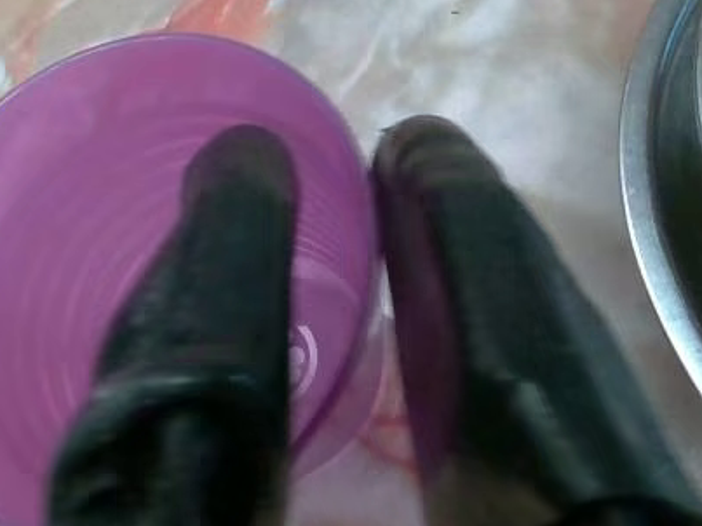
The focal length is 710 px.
the spot at (75,9) depth value (cm) ... 28
the spot at (119,236) depth value (cm) ... 15
the spot at (67,40) depth value (cm) ... 28
the spot at (110,284) depth value (cm) ... 15
